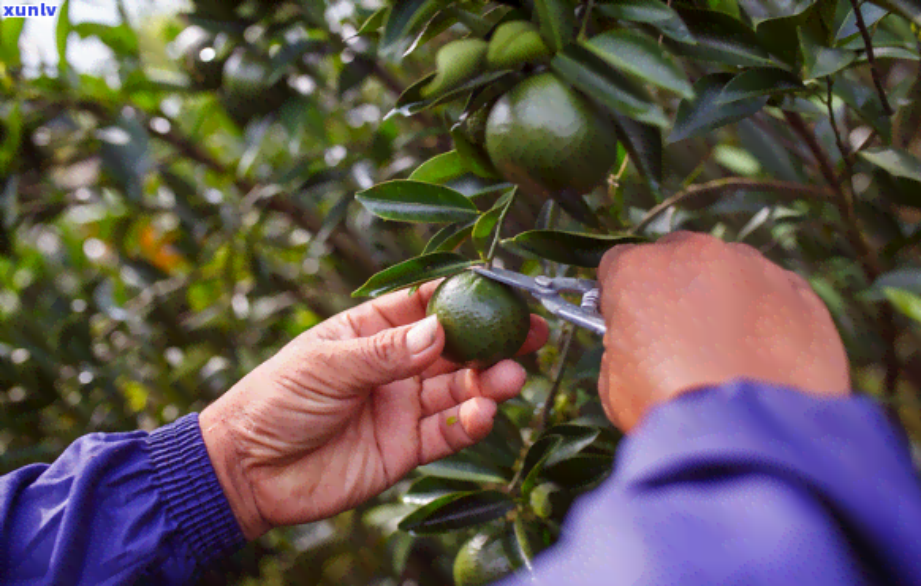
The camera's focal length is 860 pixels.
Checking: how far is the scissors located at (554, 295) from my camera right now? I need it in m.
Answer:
Its depth is about 0.467m.
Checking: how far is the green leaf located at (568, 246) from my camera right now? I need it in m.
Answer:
Its depth is about 0.434m.
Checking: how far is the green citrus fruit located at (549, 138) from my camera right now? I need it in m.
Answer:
Its depth is about 0.392m.
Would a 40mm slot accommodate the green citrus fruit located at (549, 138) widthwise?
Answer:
No
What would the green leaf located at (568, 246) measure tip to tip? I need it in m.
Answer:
I'd say 0.071m.
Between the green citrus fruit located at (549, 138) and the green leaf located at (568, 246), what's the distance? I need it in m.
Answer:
Just about 0.064m.
